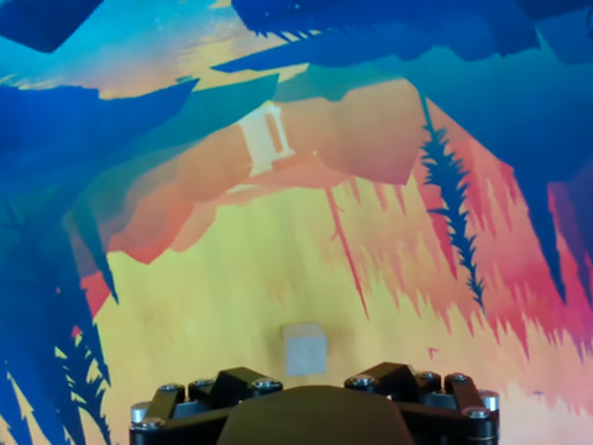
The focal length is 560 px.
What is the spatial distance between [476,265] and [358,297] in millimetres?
63

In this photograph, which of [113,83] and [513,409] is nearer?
[113,83]

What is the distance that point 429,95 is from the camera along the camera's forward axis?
10.85 inches

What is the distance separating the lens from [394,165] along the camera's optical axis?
28.0 centimetres

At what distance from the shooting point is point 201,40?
27.3cm

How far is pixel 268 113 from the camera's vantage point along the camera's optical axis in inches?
10.91

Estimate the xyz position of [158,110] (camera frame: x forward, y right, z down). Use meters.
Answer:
(0.277, -0.067, -0.055)

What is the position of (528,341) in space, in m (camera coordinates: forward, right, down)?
(0.291, 0.123, 0.063)

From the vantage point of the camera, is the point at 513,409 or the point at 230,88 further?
the point at 513,409

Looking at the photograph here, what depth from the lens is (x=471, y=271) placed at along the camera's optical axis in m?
0.287

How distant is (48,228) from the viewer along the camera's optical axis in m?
0.285

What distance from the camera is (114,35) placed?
10.74 inches

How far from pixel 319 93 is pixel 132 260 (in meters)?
0.126

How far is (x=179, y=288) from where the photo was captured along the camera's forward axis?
289 millimetres

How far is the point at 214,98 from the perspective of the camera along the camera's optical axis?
27.6cm

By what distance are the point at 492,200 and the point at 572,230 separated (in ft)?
0.147

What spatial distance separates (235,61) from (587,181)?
0.186 m

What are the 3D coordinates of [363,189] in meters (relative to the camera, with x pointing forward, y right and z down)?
(0.282, 0.034, -0.017)

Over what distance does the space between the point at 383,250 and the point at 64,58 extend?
0.597ft

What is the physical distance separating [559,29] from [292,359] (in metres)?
0.208
